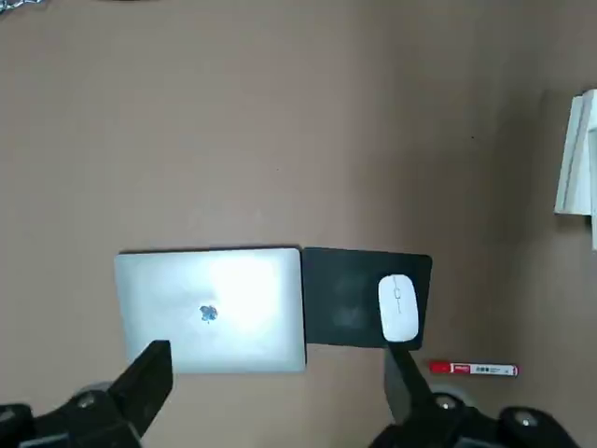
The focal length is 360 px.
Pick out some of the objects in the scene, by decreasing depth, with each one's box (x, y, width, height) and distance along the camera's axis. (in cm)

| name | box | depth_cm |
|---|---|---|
| red marker | [430, 361, 89, 16] | 59.7 |
| silver laptop | [115, 248, 190, 124] | 59.3 |
| black mouse pad | [302, 247, 130, 103] | 59.1 |
| white computer mouse | [378, 274, 41, 69] | 56.3 |
| white plastic object | [554, 90, 43, 159] | 51.2 |

